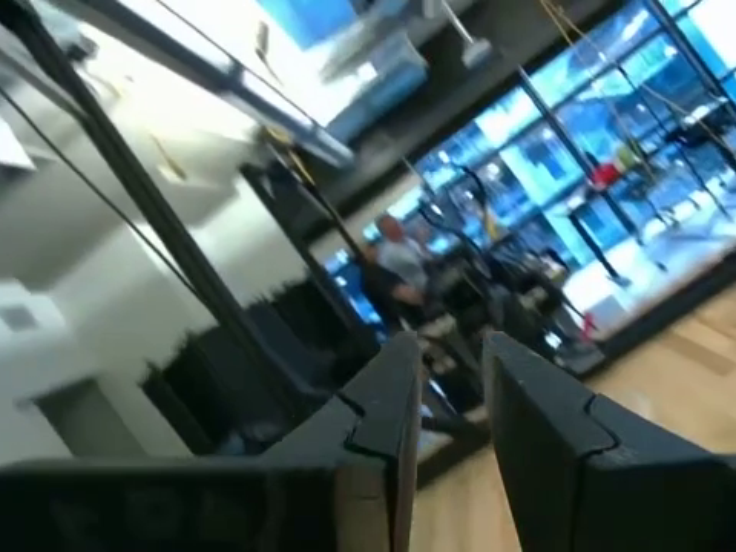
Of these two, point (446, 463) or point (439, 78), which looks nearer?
point (446, 463)

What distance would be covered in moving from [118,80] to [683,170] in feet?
13.975

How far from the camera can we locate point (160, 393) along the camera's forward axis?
3814mm

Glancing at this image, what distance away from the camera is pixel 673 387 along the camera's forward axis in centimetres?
53.8

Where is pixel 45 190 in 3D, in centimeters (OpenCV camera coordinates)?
(-210.5, -55.9, 346.1)

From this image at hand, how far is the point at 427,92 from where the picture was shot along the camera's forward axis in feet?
14.612

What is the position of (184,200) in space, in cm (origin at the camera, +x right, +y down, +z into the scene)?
(-144.3, -60.5, 411.5)

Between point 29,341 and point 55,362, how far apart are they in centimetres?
24.8

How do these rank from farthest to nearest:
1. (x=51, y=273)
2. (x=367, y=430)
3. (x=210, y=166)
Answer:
(x=51, y=273), (x=210, y=166), (x=367, y=430)

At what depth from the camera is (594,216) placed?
13.959 ft

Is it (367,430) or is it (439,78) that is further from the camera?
(439,78)

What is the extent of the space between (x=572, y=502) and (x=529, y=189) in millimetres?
4587

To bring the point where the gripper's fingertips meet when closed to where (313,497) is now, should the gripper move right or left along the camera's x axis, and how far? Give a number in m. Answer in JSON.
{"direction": "left", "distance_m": 0.025}

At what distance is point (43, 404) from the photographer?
399.9 centimetres

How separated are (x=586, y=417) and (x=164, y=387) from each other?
13.500 ft

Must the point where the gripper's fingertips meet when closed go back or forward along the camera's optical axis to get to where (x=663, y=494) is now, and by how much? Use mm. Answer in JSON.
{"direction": "back", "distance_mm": 63}

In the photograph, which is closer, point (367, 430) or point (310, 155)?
point (367, 430)

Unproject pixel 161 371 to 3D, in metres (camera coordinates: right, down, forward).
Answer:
(-1.518, 0.710, 3.861)

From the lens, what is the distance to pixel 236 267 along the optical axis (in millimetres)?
4356

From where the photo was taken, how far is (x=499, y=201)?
440.9cm

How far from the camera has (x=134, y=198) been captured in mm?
793

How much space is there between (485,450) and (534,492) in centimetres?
72.9

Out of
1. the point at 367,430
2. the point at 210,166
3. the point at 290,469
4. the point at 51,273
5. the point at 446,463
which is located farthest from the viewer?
the point at 51,273

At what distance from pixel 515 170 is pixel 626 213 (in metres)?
1.034

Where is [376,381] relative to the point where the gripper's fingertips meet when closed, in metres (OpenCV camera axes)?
(-0.019, -0.001, -0.027)

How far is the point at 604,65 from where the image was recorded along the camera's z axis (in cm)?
416.0

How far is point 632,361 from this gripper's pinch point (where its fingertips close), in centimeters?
67.4
